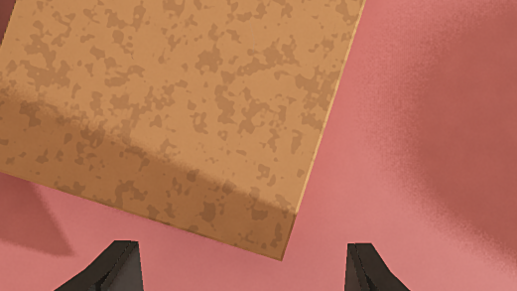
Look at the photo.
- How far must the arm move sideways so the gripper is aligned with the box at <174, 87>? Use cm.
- 2.0 cm to the left
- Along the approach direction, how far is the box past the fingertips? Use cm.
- around 1.6 cm
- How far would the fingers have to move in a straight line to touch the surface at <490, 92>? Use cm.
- around 10.3 cm
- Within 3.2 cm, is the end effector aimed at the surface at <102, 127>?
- no
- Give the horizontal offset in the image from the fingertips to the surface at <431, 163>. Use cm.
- 6.2 cm to the right
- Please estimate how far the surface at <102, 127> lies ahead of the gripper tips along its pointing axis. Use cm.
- around 1.1 cm
